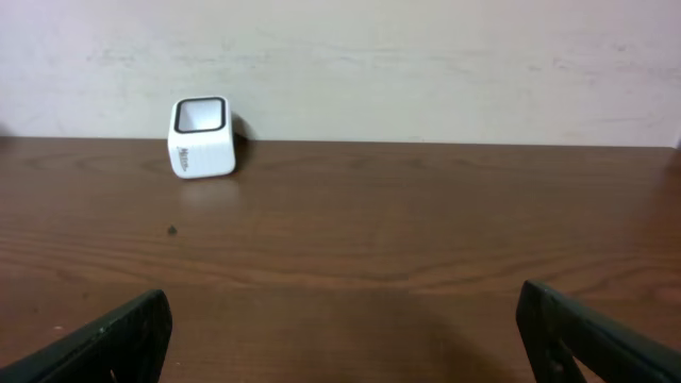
Fingertips to the white barcode scanner seen at (199,134), what's the distance (metres)? Roughly 0.435 meters.
